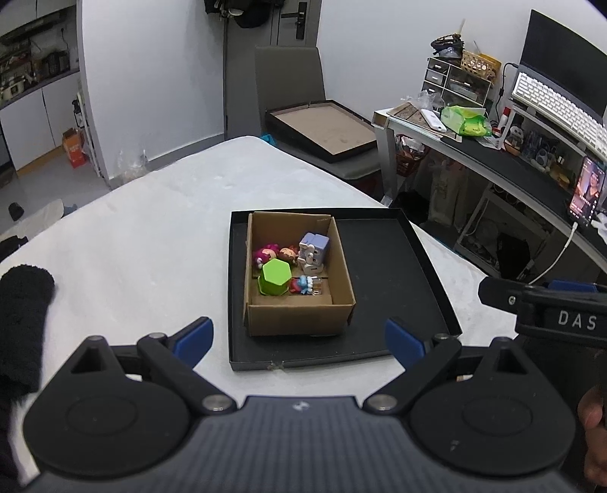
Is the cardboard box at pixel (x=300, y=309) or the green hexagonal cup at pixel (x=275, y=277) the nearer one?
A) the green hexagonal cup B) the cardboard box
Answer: B) the cardboard box
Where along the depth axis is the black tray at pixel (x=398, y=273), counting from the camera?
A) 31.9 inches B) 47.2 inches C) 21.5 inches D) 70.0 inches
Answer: C) 21.5 inches
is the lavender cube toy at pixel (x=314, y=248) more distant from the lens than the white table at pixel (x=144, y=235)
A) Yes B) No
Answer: B) No
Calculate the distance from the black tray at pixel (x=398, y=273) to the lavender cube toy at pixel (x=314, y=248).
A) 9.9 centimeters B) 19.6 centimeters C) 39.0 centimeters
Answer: B) 19.6 centimeters
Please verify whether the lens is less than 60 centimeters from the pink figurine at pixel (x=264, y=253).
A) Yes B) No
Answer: A) Yes
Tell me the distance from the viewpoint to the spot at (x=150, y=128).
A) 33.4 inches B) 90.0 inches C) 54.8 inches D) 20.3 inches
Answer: C) 54.8 inches
